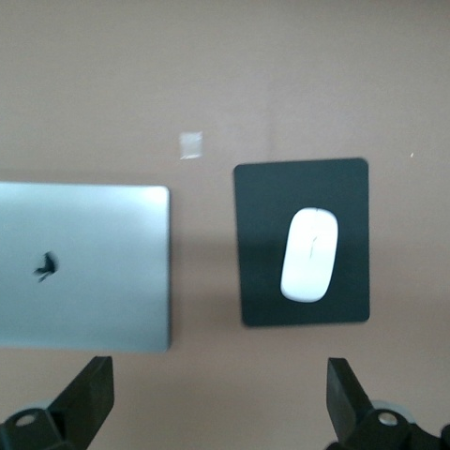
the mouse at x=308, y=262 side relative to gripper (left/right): right
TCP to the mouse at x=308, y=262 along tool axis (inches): 11.4
